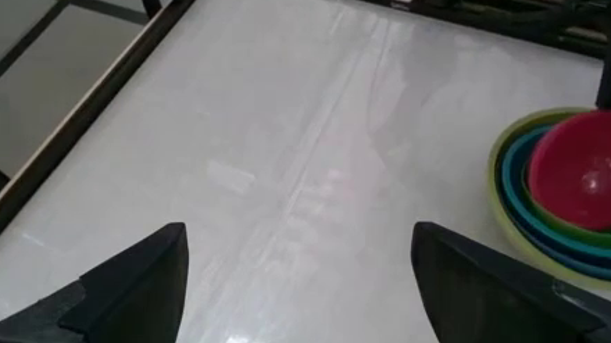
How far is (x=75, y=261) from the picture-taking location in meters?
0.51

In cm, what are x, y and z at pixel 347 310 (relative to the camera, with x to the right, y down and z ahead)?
(4.3, 14.5, 47.9)

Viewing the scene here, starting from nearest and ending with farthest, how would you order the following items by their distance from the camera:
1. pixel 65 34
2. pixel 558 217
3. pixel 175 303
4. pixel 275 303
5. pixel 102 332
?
pixel 102 332, pixel 175 303, pixel 558 217, pixel 275 303, pixel 65 34

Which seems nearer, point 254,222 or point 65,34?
point 254,222

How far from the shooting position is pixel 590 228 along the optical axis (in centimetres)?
42.0

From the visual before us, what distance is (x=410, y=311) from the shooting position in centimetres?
47.7

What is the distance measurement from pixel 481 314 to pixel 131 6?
241.3cm

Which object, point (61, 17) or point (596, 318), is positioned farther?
point (61, 17)

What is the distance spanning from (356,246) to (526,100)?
306 millimetres

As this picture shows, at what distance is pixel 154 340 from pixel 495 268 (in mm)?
63

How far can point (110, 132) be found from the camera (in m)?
0.61

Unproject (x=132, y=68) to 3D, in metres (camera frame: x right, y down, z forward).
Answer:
(-0.270, -0.160, 0.675)

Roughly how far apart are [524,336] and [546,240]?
1.299ft

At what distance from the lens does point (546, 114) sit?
18.76 inches

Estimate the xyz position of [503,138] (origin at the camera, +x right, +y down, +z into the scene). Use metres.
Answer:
(0.196, -0.033, 0.471)

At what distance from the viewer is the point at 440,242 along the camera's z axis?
0.10 metres

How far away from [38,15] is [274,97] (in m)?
2.08

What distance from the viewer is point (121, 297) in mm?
67

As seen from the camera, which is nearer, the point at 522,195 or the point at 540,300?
the point at 540,300

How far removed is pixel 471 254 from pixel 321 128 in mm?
521

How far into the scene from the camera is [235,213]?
54.3 centimetres

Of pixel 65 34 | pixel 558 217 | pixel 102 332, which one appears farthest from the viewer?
pixel 65 34

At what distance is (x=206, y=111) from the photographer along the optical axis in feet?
2.06
